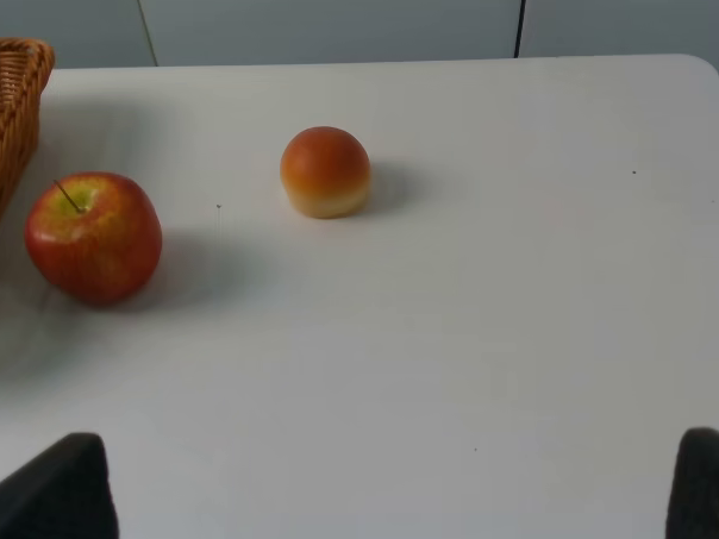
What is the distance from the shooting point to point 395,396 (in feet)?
1.41

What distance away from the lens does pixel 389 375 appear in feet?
1.44

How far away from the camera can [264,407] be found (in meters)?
0.42

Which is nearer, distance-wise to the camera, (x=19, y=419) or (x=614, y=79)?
(x=19, y=419)

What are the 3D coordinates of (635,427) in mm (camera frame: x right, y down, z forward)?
(157, 90, 415)

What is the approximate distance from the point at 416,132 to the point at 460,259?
14.4cm

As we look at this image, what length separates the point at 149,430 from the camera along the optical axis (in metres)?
0.41

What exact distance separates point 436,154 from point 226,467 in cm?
29.9

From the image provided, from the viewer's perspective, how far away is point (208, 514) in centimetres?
38.3

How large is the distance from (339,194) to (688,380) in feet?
0.84

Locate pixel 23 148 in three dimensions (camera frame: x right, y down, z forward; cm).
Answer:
(-25.6, -9.3, 56.2)

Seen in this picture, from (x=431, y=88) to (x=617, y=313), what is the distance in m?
0.27

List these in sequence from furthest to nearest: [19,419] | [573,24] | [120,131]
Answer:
[573,24], [120,131], [19,419]

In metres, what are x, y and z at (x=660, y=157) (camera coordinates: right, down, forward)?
(0.236, -0.088, 0.571)

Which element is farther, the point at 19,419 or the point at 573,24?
the point at 573,24

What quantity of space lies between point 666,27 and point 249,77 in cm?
42.2

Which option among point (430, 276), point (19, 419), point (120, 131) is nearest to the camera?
point (19, 419)

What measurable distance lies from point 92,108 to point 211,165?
13.4 centimetres

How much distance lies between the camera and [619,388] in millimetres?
431

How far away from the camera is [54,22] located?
78.0 cm

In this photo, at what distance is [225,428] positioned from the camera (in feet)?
1.36

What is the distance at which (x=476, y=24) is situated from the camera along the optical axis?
743 millimetres

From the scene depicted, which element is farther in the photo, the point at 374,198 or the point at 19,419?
the point at 374,198
